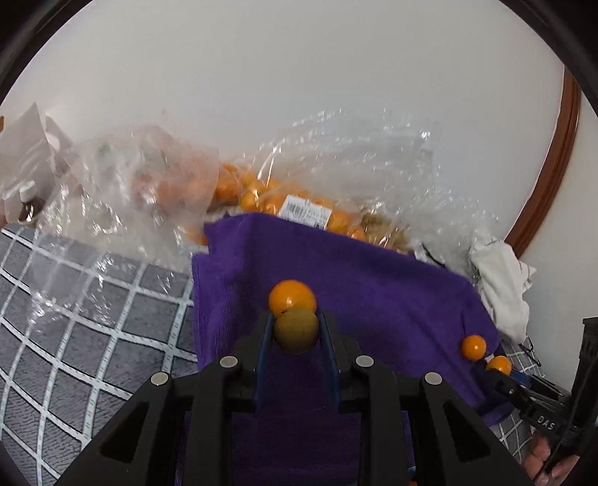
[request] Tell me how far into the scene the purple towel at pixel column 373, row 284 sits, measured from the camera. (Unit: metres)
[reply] Depth: 0.242 metres.
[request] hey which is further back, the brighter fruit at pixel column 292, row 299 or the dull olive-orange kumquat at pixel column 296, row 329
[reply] That would be the brighter fruit.
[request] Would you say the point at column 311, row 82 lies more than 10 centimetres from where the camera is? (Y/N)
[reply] Y.
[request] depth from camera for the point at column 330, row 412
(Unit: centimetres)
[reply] The camera is 12.5 centimetres from the point at column 330, row 412.
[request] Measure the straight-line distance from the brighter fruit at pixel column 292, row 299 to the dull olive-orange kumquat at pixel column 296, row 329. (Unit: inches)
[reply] My estimate is 1.8 inches.
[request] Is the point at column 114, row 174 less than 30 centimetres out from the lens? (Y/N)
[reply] Y.
